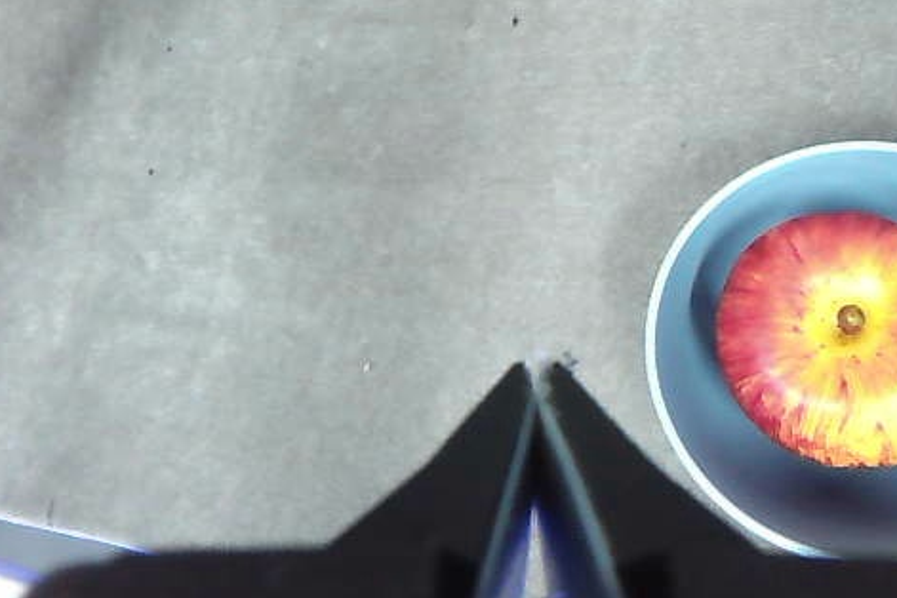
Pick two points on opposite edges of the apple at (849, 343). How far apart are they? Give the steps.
True span ≈ 7.4 cm
Edge pixels: (849, 212), (849, 465)
Apparent span = 465 - 212 = 253 px
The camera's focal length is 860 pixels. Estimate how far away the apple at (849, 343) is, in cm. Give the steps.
Distance = focal length * true span / apparent span = 860 * 7.4 / 253 = 25.2 cm
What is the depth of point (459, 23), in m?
0.406
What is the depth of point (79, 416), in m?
0.440
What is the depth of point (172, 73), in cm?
47.8
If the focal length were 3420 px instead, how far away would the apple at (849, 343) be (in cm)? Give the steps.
Distance = focal length * true span / apparent span = 3420 * 7.4 / 253 = 100.0 cm
